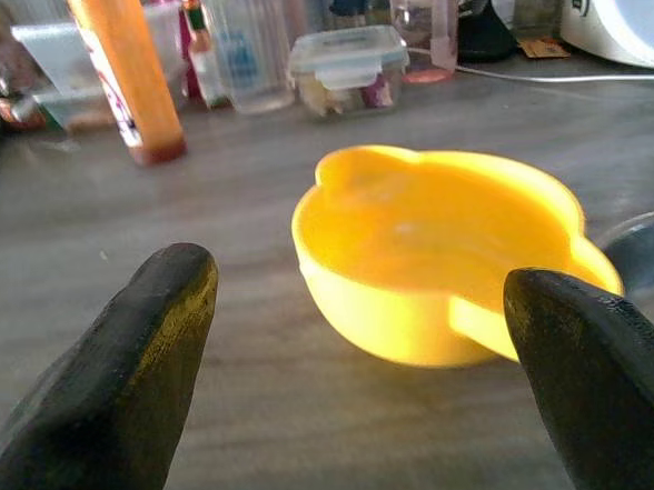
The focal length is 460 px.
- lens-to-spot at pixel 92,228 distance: 325 millimetres.
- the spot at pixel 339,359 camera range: 192 millimetres.
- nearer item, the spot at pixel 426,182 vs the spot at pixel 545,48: The spot at pixel 426,182.
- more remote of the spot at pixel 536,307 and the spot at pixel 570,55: The spot at pixel 570,55.
